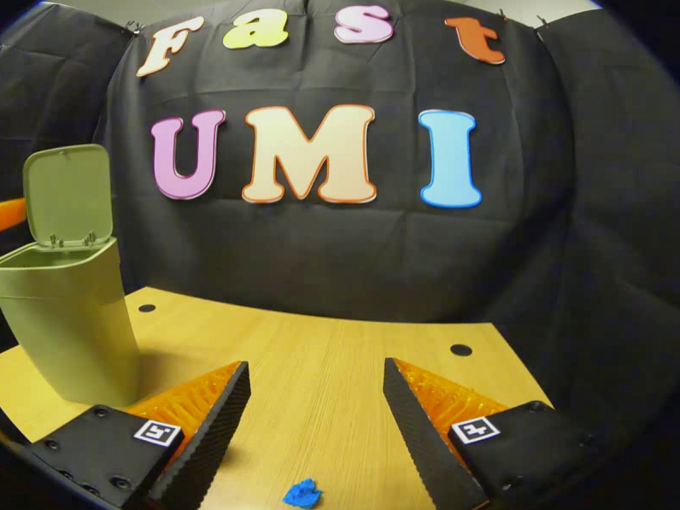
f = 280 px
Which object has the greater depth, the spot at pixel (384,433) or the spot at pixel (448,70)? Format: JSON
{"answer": "spot at pixel (448,70)"}
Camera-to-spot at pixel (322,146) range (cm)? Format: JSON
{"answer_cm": 65.8}
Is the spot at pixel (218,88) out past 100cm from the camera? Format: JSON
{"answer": false}
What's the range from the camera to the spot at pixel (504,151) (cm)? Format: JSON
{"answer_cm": 60.6}
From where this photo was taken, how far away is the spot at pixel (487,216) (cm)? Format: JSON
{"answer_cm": 64.1}
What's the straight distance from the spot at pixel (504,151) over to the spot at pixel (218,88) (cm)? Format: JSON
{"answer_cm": 83.1}
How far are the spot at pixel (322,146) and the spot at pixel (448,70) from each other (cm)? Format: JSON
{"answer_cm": 46.5}
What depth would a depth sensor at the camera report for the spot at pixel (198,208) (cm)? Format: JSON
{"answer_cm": 72.0}
